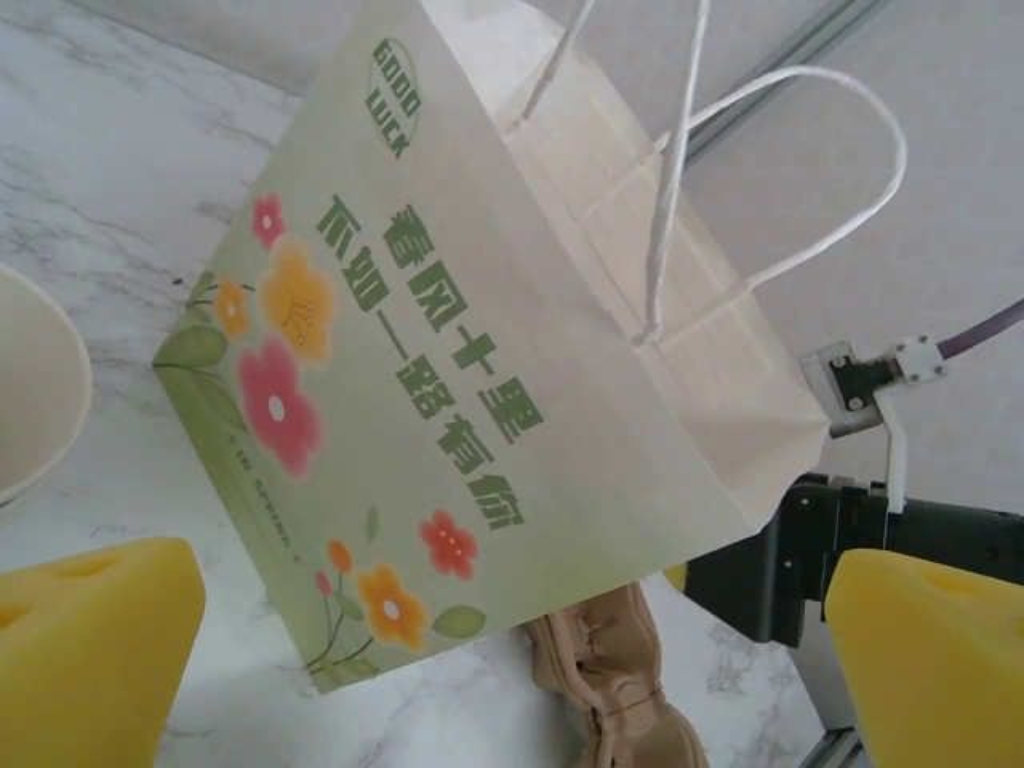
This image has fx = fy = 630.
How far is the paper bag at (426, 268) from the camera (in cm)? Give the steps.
True span ≈ 20.3 cm
Edges: (325, 69), (592, 595)
Apparent span = sqrt((592 - 325)^2 + (595 - 69)^2) = 590 px
Distance = focal length * true span / apparent span = 630 * 20.3 / 590 = 21.7 cm
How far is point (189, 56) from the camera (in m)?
0.501
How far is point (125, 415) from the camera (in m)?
0.332
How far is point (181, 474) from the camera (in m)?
0.337
